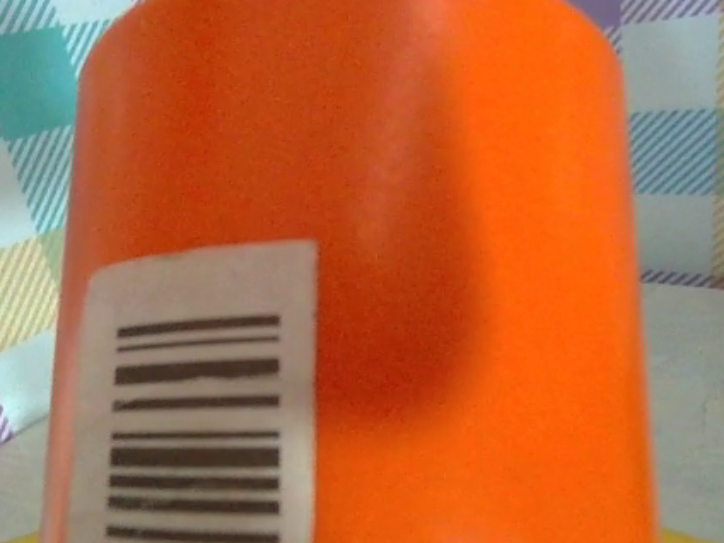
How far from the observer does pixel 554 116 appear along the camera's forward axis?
57 mm

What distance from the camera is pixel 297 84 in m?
0.052

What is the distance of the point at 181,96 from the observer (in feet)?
0.180

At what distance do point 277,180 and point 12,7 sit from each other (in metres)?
0.653

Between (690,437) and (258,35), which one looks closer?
(258,35)

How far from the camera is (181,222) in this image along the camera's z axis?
5.3cm

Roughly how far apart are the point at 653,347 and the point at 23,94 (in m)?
0.599

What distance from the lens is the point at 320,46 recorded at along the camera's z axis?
0.171ft

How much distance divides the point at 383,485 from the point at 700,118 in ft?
2.385

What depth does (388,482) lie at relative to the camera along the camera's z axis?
4.6 centimetres

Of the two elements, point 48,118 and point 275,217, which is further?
point 48,118

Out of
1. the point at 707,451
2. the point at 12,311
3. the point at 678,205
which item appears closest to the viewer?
the point at 707,451

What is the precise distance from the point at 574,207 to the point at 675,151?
71.8 centimetres

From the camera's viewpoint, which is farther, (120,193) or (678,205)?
(678,205)

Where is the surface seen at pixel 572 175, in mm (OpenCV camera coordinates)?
(18, -8, 57)

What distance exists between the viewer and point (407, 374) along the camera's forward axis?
0.048 meters

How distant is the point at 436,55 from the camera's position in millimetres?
53

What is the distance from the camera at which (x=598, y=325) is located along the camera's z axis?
0.185 ft

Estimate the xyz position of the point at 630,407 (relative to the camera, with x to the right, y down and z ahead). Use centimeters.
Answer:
(2.3, 1.2, 5.9)

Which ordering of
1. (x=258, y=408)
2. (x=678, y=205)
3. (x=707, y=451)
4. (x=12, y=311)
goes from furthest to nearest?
(x=678, y=205) > (x=12, y=311) > (x=707, y=451) > (x=258, y=408)

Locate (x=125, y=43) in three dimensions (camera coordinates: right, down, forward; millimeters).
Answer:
(-21, -21, 60)

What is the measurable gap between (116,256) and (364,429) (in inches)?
1.00

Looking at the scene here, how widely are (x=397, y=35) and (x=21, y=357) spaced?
0.649 meters
